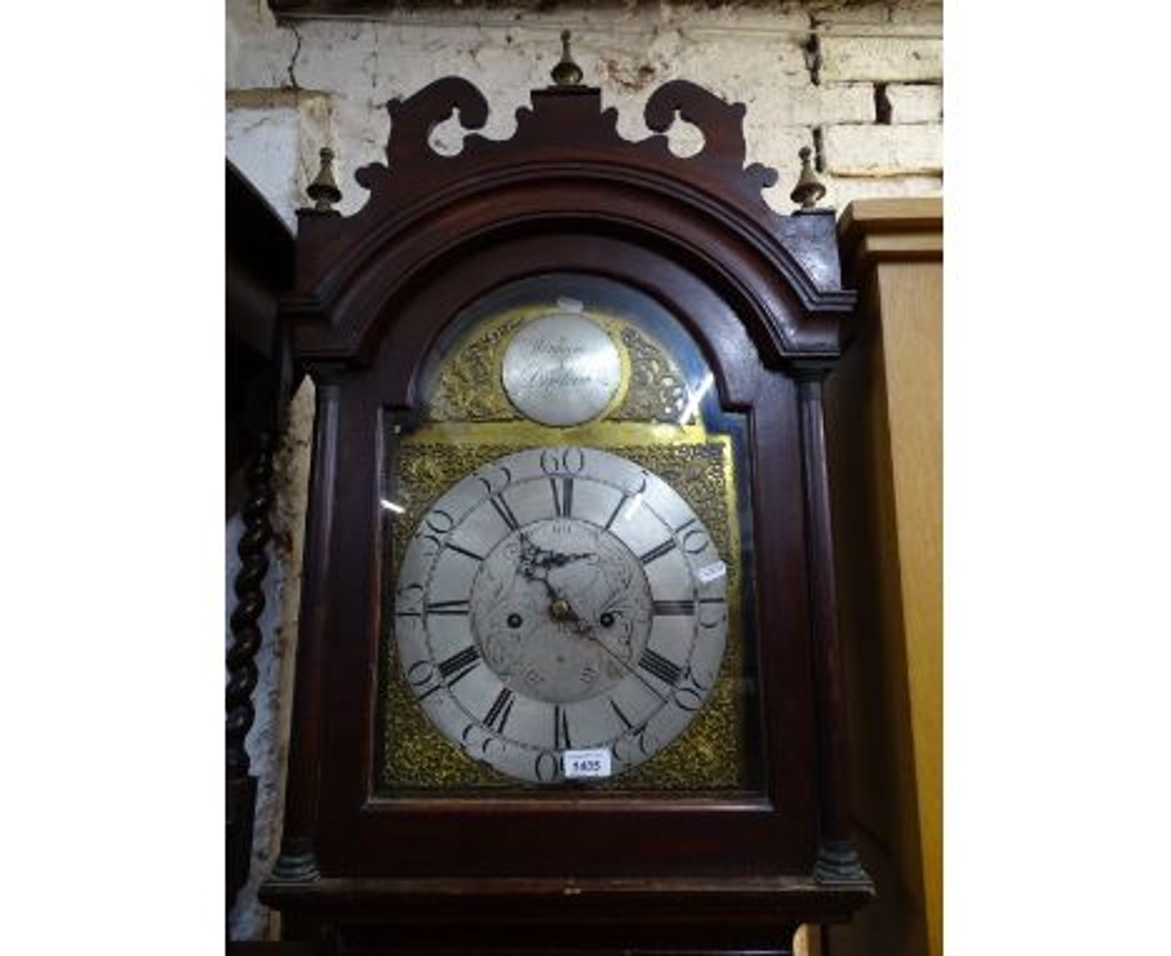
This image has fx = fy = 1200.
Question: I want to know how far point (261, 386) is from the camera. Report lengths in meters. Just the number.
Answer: 1.171

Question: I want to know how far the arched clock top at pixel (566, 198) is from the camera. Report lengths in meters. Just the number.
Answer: 1.004

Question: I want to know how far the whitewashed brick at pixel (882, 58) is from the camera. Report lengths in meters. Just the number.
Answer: 1.422

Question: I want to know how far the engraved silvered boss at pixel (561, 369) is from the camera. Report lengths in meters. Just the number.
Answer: 1.017

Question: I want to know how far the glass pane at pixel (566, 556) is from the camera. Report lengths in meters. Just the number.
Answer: 0.982

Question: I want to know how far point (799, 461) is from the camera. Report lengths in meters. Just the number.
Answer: 0.979

